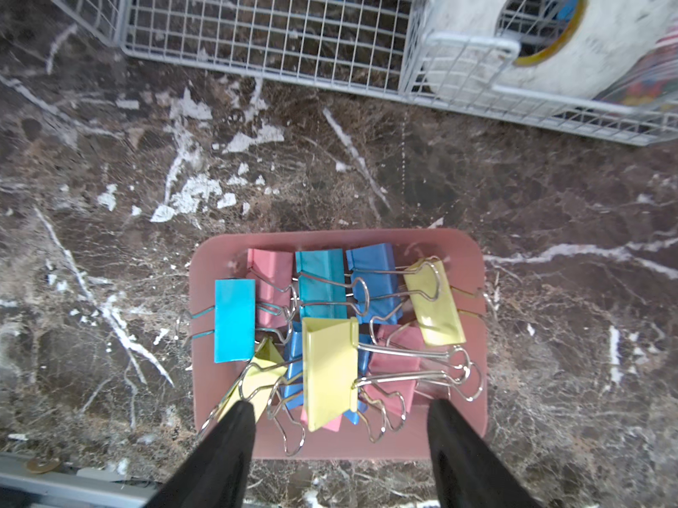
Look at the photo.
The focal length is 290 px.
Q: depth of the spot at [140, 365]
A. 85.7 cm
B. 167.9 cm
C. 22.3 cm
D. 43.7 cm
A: C
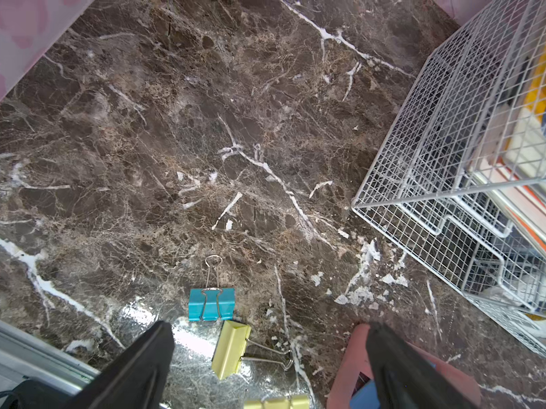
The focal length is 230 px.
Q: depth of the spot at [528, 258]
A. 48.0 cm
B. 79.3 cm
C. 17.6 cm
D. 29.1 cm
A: D
